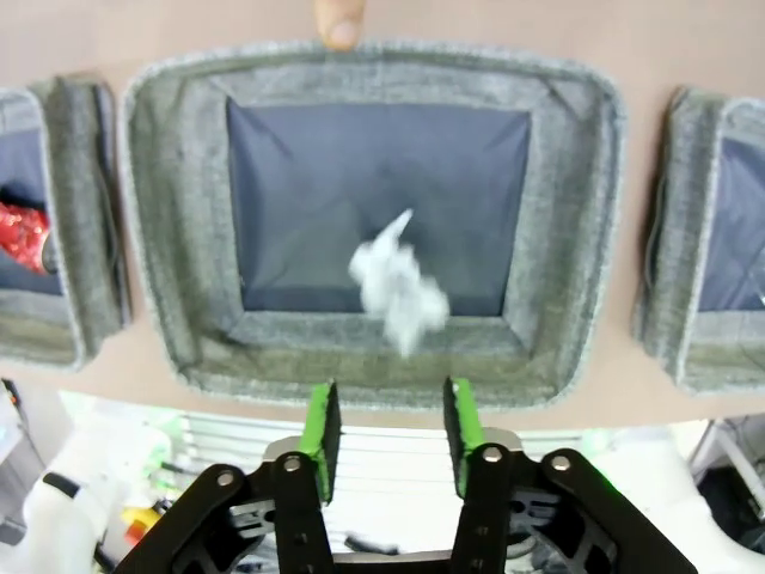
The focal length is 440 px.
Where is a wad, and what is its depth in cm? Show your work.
Position in the image: (397, 288)
Edge pixels: (361, 302), (427, 275)
Size in pixels = sqrt((427 - 361)^2 + (302 - 275)^2) = 71 px
True size ≈ 5.3 cm
Distance = focal length * true size / size in pixels = 440 * 5.3 / 71 = 32.8 cm
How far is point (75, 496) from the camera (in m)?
0.415
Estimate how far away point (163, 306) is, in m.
0.267
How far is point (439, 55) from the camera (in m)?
0.203
